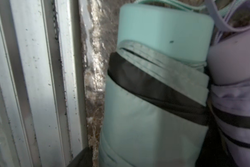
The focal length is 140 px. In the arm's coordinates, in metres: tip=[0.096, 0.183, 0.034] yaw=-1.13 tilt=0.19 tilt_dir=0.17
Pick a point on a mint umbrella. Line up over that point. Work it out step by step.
Mint umbrella: at (161, 101)
Spot straight below the gripper: (151, 156)
Error right in the image ≈ 0.004 m
Error up in the image ≈ 0.043 m
Image right, in the arm's axes = (cos(yaw), sin(yaw)) = (cos(-1.13), sin(-1.13)) = (0.427, -0.904)
Image up, in the arm's axes = (-sin(yaw), cos(yaw)) = (0.904, 0.427)
Move = error right × image right + error up × image up = 0.004 × (0.427, -0.904) + 0.043 × (0.904, 0.427) = (0.041, 0.015) m
Target = tip + move = (0.096, 0.183) + (0.041, 0.015) = (0.137, 0.198) m
Distance to move = √(0.041² + 0.015²) = 0.044 m
Lined up to begin with (within 0.02 m)? 0.044 ≥ 0.02, so no
